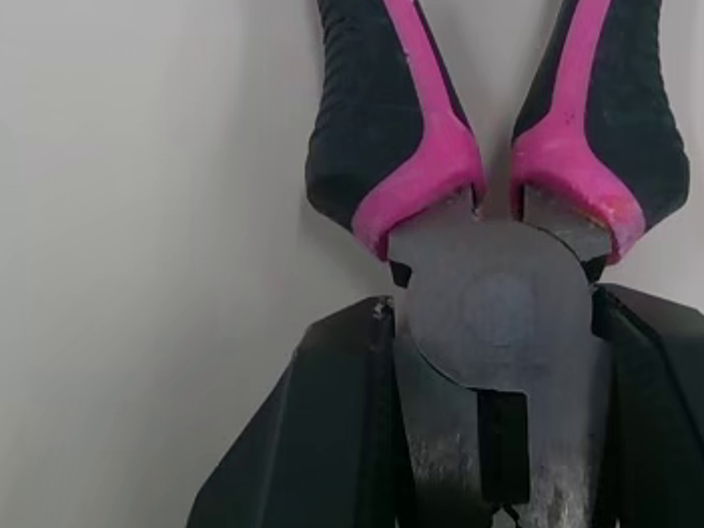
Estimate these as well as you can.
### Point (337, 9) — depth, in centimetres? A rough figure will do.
11 centimetres

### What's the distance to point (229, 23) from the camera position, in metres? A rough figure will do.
0.14 metres

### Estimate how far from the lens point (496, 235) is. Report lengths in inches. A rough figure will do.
4 inches

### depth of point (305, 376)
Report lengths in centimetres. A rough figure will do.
7 centimetres

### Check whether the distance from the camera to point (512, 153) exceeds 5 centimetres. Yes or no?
yes

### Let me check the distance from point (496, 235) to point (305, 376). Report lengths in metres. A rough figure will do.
0.03 metres

